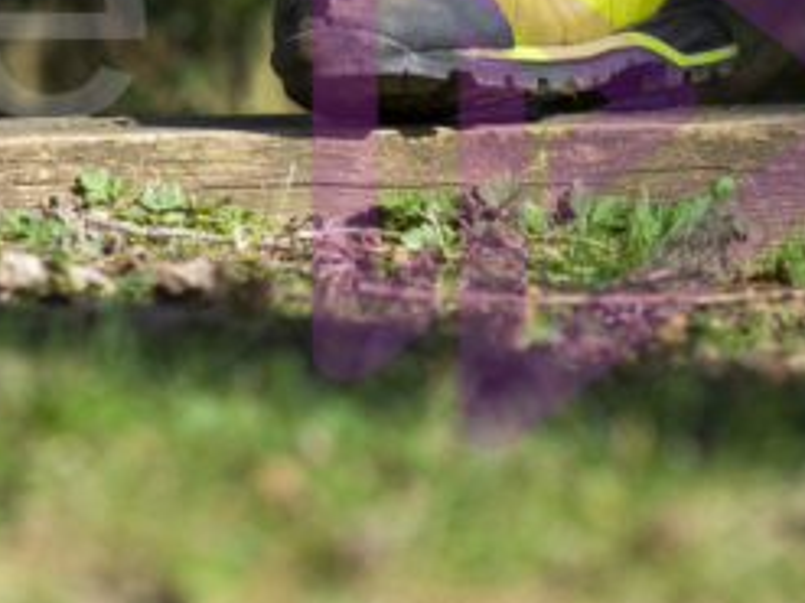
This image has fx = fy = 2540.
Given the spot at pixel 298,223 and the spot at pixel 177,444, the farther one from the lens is the spot at pixel 298,223.
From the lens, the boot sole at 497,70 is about 158 cm away.
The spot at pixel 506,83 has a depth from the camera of 158 cm.
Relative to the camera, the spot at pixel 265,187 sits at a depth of 162 cm.
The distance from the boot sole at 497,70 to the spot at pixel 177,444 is 49 cm.
